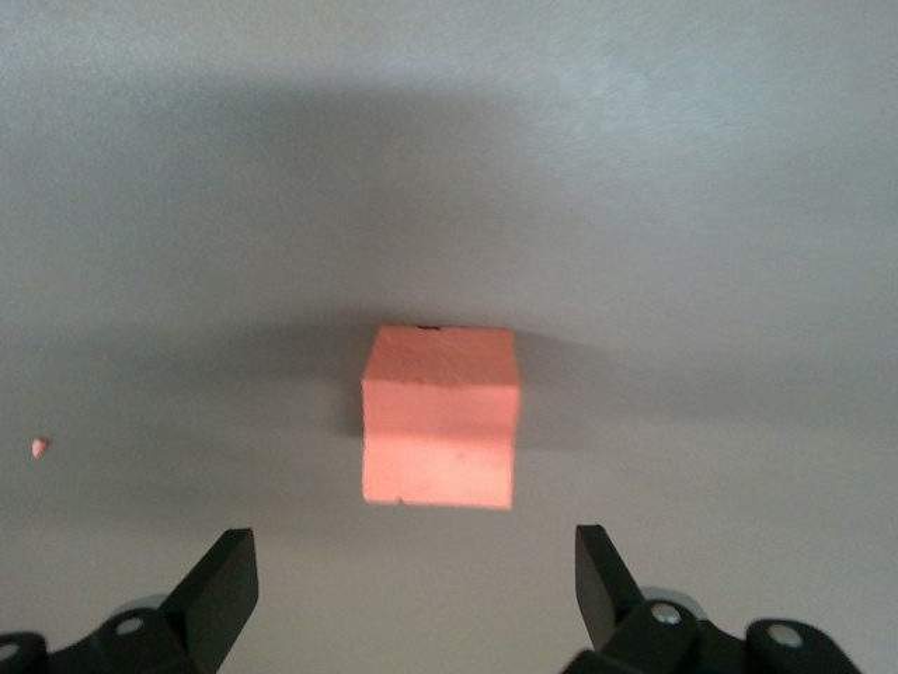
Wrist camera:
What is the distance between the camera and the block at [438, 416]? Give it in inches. Its depth is about 9 in.
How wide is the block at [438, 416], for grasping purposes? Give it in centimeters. It measures about 6 cm.
